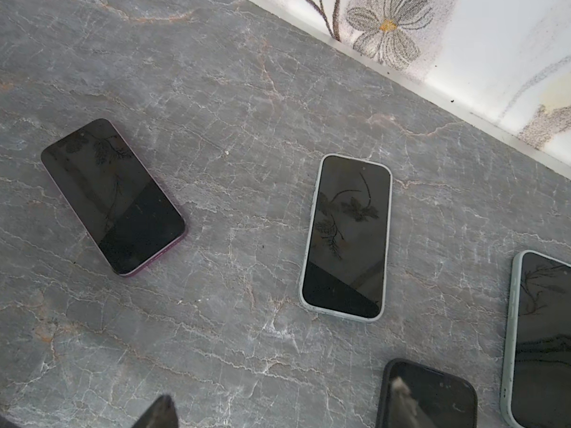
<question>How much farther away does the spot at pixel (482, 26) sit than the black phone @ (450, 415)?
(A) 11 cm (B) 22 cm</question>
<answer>A</answer>
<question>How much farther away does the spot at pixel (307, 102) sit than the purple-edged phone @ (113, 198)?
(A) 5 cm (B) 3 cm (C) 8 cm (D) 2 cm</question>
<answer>C</answer>
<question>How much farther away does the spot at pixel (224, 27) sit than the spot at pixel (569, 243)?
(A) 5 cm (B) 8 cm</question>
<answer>B</answer>
